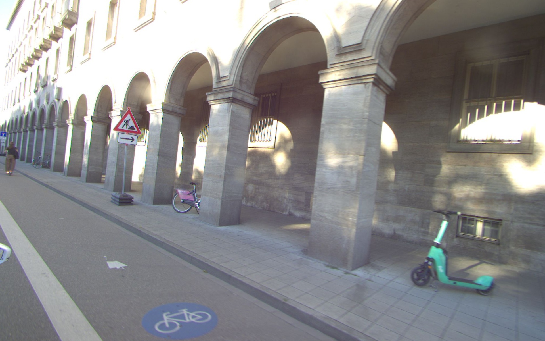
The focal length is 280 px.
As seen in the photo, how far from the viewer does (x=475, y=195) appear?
255 inches

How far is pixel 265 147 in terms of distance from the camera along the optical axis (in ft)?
35.7

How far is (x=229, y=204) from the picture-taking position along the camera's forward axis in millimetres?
7234

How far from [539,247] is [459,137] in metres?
2.68

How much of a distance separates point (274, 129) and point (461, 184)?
248 inches

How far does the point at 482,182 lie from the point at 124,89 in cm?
1272

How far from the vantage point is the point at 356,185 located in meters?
4.72

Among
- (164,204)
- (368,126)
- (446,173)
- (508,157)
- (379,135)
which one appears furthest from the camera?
(164,204)

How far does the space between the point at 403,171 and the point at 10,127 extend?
4695 centimetres

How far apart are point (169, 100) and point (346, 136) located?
22.7 feet

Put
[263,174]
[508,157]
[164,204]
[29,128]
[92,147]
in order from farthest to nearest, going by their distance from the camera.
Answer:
[29,128], [92,147], [263,174], [164,204], [508,157]

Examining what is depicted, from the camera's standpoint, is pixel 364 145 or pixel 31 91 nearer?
pixel 364 145

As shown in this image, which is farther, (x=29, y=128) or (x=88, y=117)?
(x=29, y=128)

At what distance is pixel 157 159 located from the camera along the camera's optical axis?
371 inches

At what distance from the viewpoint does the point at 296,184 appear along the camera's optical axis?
388 inches

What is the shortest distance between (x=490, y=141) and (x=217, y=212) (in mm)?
6632

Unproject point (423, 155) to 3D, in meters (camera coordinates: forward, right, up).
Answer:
(7.25, 3.86, 0.58)

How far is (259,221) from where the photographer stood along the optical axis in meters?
8.38

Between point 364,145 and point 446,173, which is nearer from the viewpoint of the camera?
point 364,145

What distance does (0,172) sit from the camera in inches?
641

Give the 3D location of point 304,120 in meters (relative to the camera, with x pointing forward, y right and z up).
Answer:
(9.79, 1.08, 1.94)

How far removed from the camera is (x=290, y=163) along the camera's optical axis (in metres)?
10.1

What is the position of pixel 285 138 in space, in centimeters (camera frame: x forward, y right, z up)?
(1029, 42, 140)
